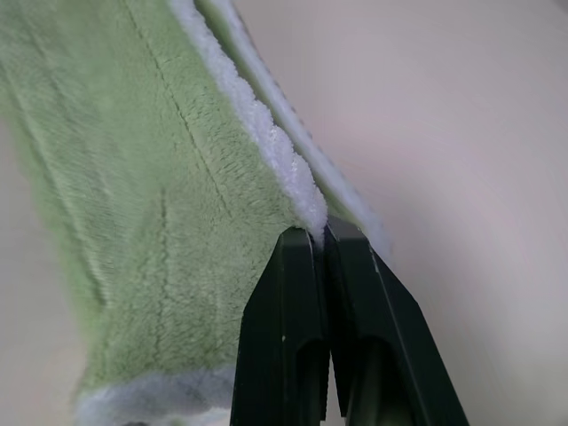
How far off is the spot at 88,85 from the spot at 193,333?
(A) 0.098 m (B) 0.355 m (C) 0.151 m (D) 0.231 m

A

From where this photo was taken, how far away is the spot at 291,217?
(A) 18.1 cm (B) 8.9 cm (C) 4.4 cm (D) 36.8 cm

B

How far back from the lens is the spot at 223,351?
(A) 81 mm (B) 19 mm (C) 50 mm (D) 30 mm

A

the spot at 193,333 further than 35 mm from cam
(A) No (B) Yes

B

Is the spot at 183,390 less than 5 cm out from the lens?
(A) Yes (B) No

B

